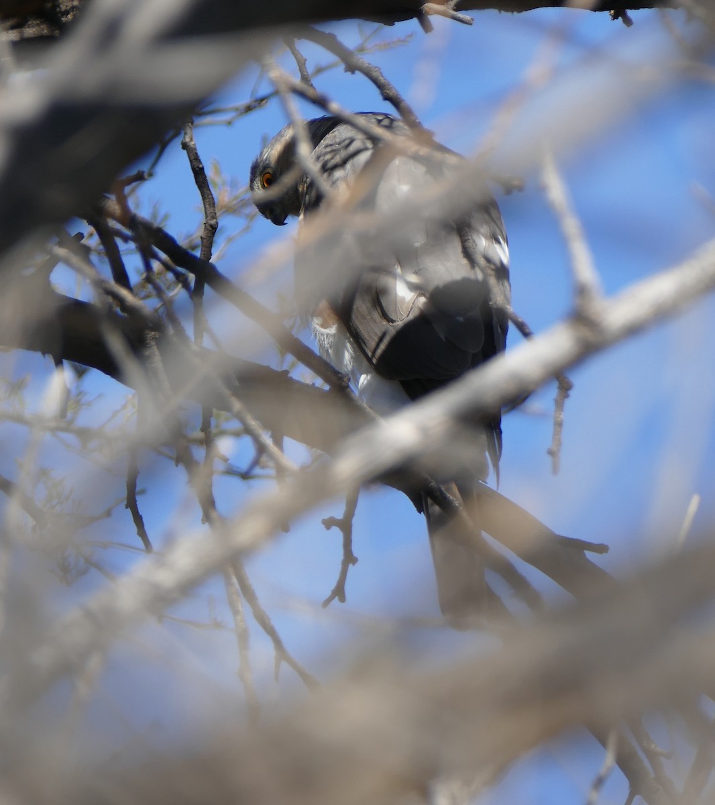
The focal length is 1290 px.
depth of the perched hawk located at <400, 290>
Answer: 93.0 cm.
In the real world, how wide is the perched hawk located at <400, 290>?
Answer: 14.7 cm.
